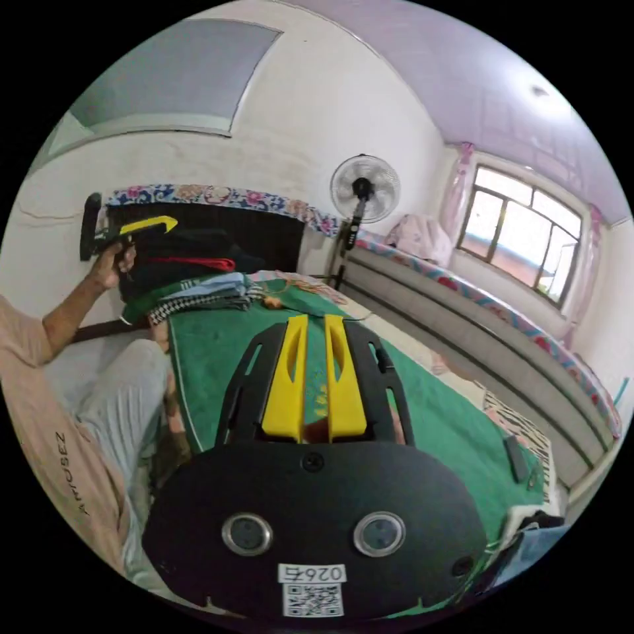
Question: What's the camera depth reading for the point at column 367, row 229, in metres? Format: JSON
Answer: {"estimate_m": 2.22}

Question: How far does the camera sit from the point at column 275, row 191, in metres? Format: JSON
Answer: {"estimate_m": 1.32}

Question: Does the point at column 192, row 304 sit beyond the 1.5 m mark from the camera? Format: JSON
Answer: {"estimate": false}

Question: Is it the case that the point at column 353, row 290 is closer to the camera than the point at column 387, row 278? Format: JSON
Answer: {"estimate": false}

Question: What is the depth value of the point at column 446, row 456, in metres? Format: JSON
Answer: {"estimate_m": 0.40}

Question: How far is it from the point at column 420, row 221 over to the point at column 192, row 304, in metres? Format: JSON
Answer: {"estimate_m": 3.03}

